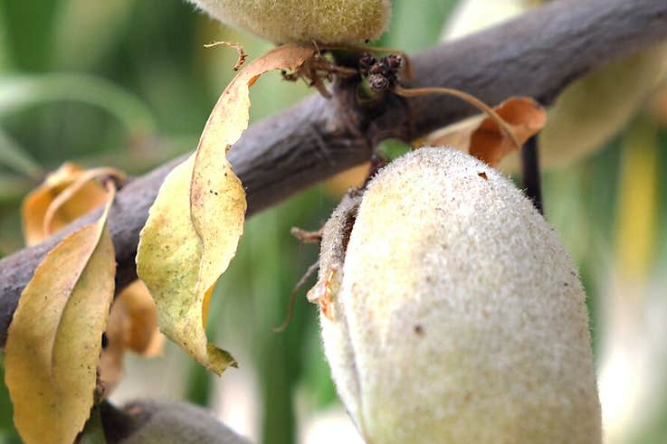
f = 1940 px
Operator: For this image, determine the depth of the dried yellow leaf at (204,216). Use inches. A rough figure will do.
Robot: 7in from the camera.
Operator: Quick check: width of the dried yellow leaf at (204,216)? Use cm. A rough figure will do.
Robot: My estimate is 1cm.
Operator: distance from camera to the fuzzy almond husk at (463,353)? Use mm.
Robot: I'd say 169mm.
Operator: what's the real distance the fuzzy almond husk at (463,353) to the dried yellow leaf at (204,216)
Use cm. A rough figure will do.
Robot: Just about 3cm.
